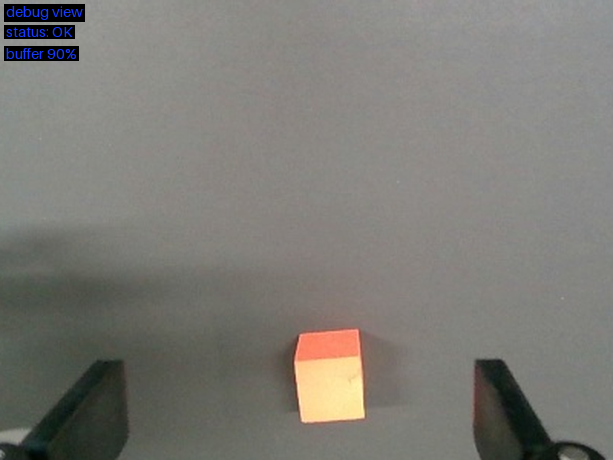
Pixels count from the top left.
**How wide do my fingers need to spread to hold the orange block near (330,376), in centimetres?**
6.6cm

